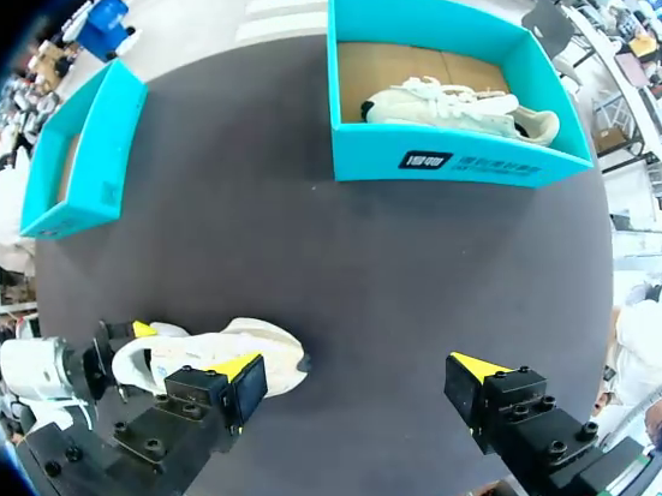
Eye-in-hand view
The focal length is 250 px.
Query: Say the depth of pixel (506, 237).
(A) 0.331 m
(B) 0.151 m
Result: (A) 0.331 m
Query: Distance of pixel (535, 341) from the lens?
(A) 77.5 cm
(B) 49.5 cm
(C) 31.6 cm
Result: (C) 31.6 cm
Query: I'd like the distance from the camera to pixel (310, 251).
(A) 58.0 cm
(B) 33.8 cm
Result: (B) 33.8 cm
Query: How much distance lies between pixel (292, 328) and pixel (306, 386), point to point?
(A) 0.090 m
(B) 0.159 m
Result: (A) 0.090 m
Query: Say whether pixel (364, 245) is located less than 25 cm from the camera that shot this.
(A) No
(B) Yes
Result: (A) No
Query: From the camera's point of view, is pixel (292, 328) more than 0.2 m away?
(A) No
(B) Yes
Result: (B) Yes
